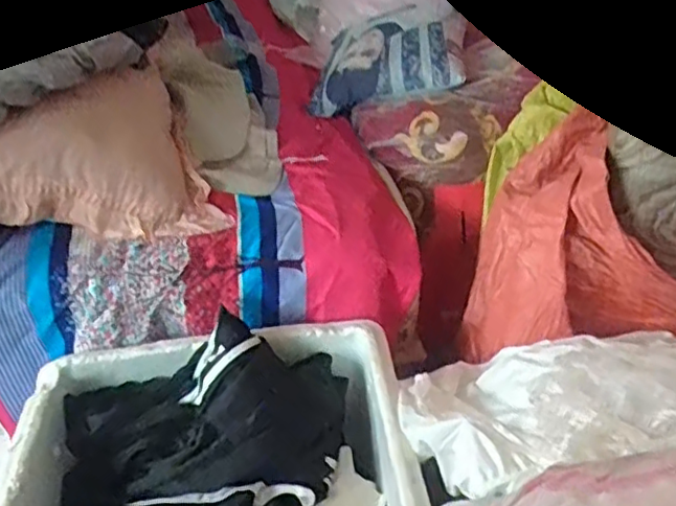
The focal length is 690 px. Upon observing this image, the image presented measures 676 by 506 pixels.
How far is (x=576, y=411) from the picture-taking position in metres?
0.69

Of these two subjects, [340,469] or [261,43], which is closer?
[340,469]

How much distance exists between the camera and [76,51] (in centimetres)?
93.5

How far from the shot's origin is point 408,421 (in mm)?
784

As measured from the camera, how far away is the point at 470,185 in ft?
3.77

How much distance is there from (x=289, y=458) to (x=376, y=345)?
0.18 metres

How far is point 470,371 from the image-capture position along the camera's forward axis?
967mm

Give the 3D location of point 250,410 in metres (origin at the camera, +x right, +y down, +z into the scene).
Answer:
(-0.106, 0.192, 0.841)

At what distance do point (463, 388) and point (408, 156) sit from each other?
0.42m

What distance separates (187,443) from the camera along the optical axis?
0.89 metres

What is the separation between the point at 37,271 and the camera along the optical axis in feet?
3.07

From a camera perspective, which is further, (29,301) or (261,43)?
(261,43)

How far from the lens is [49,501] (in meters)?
0.81

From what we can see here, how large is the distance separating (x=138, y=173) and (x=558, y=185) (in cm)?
57.0

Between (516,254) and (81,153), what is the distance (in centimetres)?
59.9

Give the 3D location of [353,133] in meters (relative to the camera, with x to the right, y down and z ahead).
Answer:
(0.027, -0.210, 1.211)

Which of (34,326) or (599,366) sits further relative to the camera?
(34,326)

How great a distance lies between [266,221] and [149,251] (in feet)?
0.55

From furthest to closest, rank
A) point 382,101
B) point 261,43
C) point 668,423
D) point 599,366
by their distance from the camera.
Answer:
1. point 261,43
2. point 382,101
3. point 599,366
4. point 668,423

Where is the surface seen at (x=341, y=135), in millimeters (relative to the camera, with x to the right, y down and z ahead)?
(6, -205, 1204)

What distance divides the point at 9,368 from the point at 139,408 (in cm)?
23.9

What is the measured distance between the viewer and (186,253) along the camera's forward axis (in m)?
0.93

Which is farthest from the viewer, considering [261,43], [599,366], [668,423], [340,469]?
[261,43]
